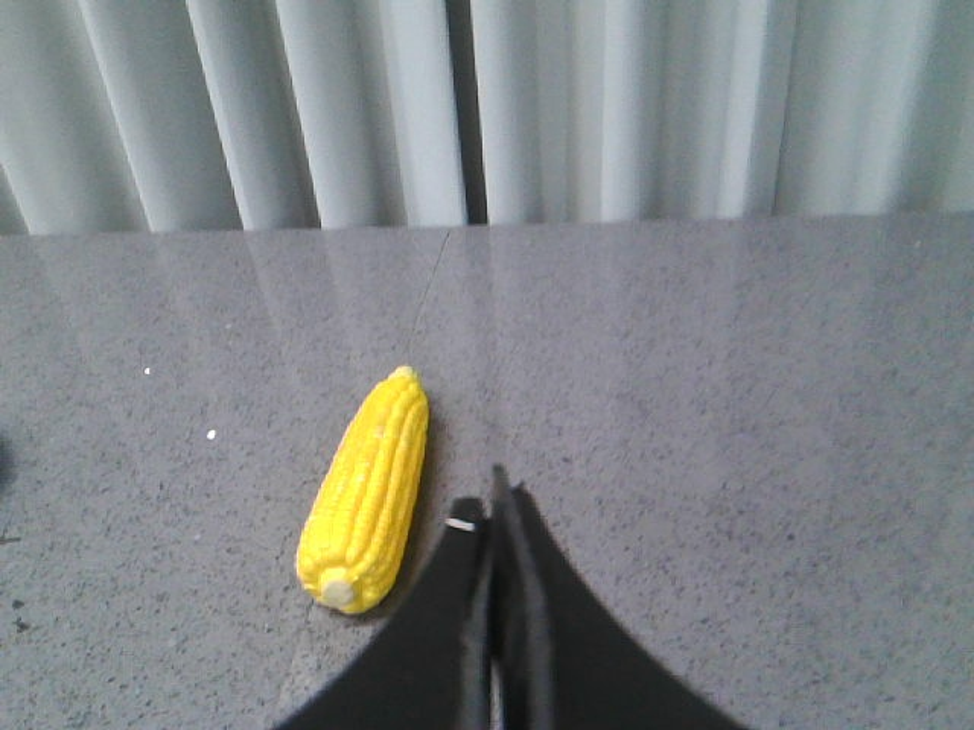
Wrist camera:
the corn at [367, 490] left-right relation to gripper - left
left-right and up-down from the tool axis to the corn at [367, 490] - left by 6.1 centimeters, down by 12.3 centimeters
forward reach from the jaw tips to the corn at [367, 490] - 22.0 centimeters
